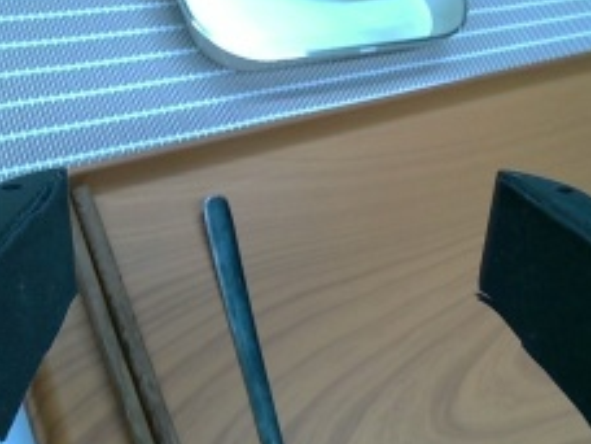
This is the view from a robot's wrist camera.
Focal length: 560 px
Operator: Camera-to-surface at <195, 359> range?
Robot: 7.2 inches.
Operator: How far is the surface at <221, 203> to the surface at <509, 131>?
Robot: 6.2 inches.
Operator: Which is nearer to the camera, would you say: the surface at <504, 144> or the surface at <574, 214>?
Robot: The surface at <574, 214>.
